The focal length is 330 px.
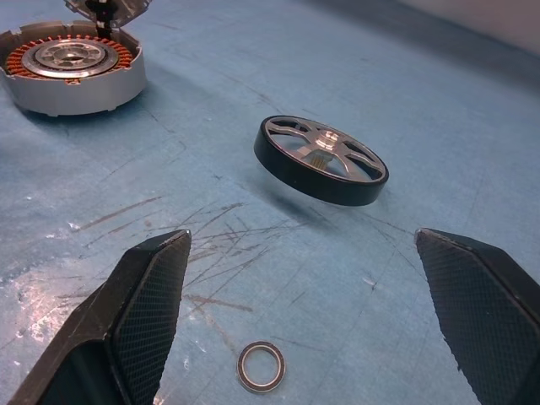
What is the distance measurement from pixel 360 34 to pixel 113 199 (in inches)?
14.65

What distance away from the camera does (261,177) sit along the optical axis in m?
0.217

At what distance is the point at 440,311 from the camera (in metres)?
0.091

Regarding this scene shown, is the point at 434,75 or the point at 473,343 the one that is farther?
the point at 434,75

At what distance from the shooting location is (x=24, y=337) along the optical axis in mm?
133

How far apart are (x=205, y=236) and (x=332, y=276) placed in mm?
71

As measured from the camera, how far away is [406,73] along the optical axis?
359 mm

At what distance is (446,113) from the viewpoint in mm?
317

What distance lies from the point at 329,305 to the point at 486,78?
0.375m

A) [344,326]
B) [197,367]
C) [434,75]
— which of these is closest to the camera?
[197,367]

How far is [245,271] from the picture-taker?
0.557 ft

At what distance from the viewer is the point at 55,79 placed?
0.207 metres

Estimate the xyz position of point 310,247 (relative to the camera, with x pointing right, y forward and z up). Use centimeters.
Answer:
(2.5, 18.7, -2.5)

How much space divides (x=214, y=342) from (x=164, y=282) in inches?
2.89

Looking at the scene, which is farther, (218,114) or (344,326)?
(218,114)

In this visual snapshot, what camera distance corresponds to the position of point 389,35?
0.428m

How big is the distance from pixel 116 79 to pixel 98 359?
205 millimetres

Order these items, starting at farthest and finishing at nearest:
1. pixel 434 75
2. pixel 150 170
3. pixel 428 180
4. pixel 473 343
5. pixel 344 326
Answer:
pixel 434 75, pixel 428 180, pixel 150 170, pixel 344 326, pixel 473 343

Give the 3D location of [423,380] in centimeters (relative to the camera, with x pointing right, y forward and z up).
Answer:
(7.1, 14.8, -8.0)

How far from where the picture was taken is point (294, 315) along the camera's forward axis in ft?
0.518

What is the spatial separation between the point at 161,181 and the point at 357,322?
135 millimetres

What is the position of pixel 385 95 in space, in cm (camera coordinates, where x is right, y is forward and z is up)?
(11.4, 31.9, 10.4)

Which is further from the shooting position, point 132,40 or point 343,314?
point 132,40
